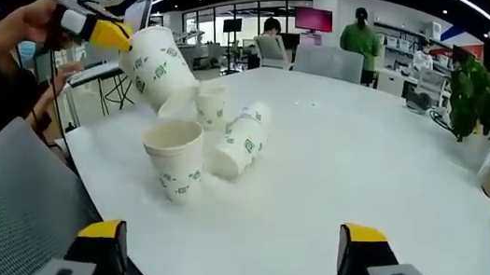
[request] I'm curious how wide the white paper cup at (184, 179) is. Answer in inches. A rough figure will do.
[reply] 2
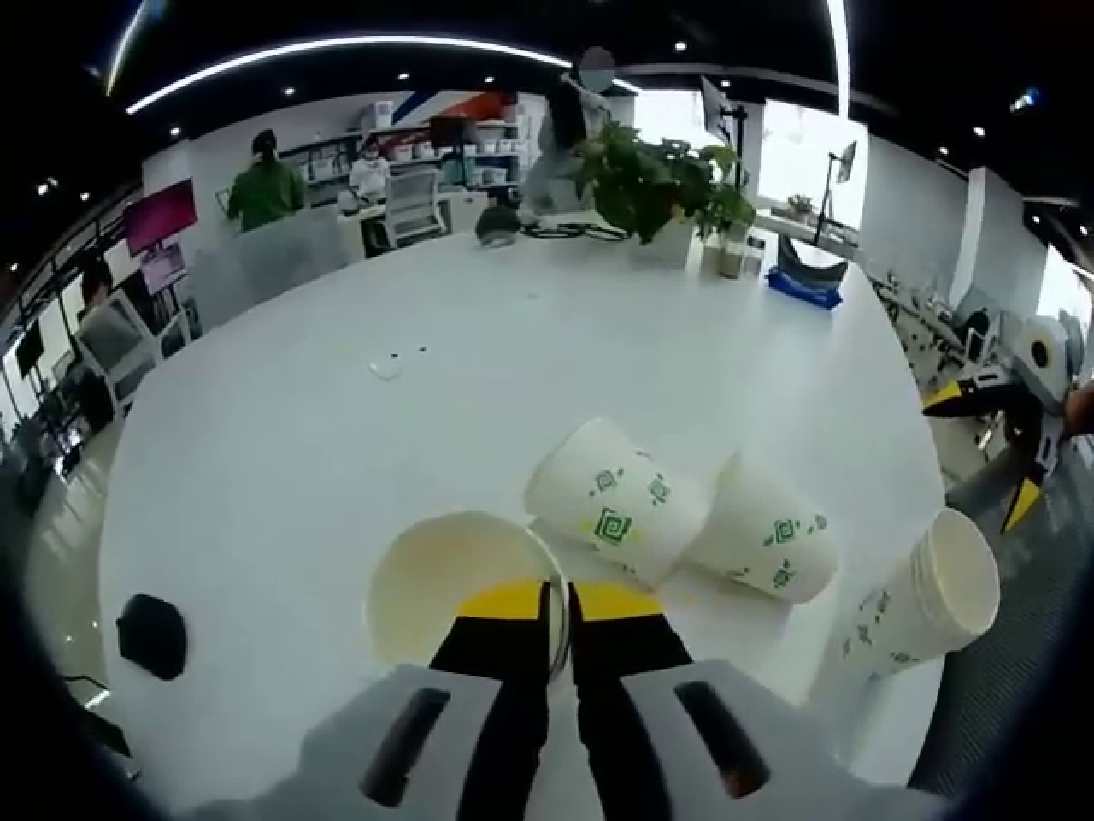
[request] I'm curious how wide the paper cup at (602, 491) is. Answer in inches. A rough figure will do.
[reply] 2
